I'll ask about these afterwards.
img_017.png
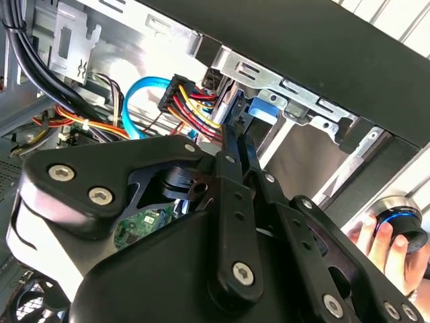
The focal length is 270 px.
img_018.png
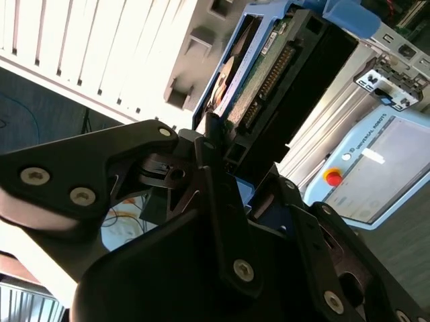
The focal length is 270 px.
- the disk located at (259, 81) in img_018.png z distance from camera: 5 inches
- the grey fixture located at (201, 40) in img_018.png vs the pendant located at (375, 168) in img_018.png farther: The pendant
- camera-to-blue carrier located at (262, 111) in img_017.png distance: 6 inches
